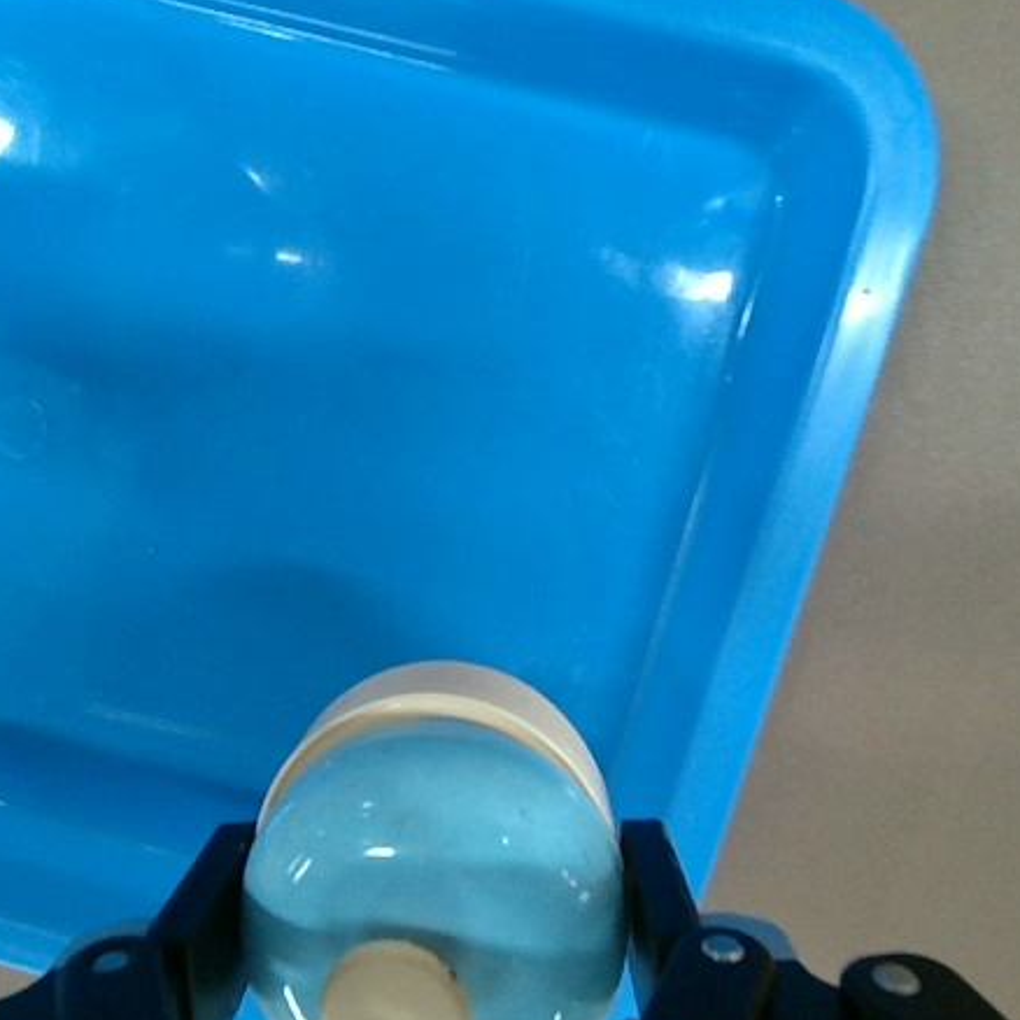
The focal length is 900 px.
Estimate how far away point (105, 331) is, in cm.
22.6
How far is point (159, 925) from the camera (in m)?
0.121
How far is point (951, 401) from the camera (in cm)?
21.5
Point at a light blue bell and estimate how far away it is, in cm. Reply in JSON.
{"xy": [434, 902], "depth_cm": 11.9}
